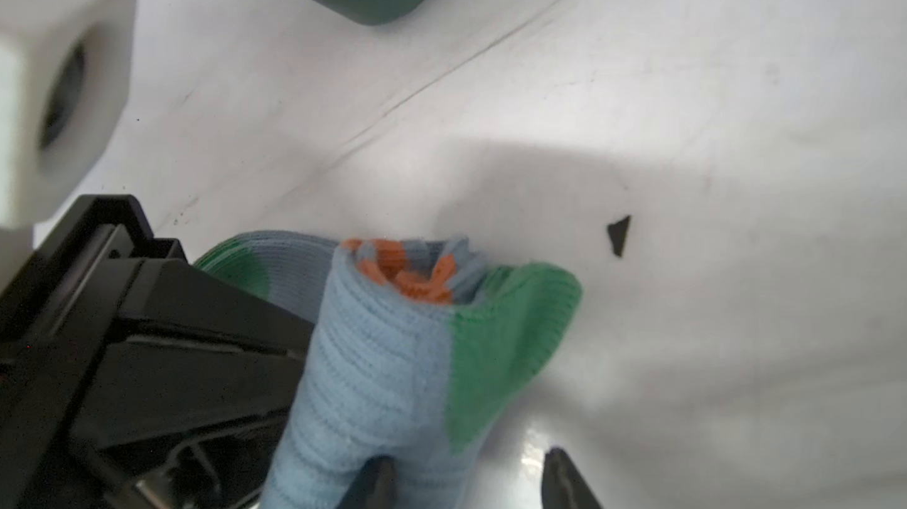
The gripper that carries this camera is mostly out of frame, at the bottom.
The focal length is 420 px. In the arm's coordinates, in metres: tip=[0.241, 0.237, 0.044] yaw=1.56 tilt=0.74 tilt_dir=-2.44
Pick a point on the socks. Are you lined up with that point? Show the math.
Socks: at (373, 372)
Going straight down, the gripper lands at: (459, 473)
Gap right in the picture ≈ -0.008 m
Gap up in the picture ≈ 0.024 m
Picture right, in the arm's axes = (cos(yaw), sin(yaw)) = (cos(1.56), sin(1.56)) = (0.011, 1.000)
Picture up, in the arm's axes = (-sin(yaw), cos(yaw)) = (-1.000, 0.011)
Move = gap right × picture right + gap up × picture up = -0.008 × (0.011, 1.000) + 0.024 × (-1.000, 0.011) = (-0.024, -0.008) m
New position = tip + move = (0.241, 0.237) + (-0.024, -0.008) = (0.217, 0.229) m
Distance to move = √((-0.024)² + (-0.008)²) = 0.025 m
Lined up (within 0.02 m)? 0.025 ≥ 0.02, so no
